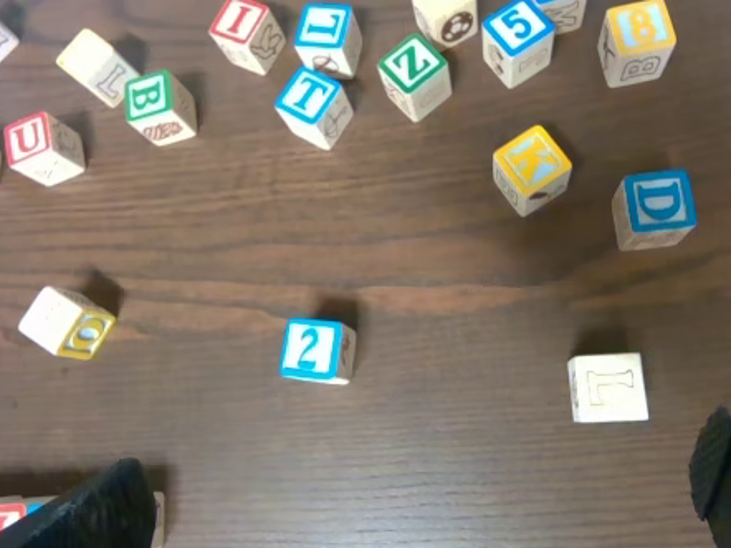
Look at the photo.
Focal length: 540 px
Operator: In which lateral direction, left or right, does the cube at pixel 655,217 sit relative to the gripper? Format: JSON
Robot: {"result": "right"}
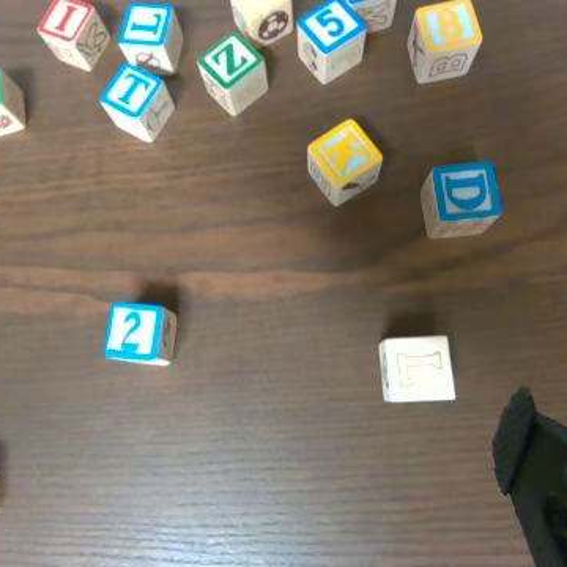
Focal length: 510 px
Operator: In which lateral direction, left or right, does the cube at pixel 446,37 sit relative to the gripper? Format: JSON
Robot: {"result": "right"}
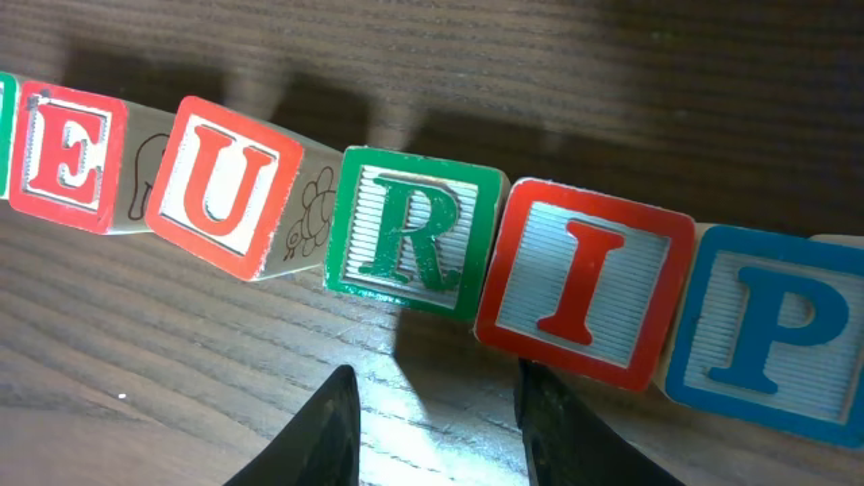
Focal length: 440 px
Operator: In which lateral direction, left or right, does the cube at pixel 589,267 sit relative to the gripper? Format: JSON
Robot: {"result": "right"}
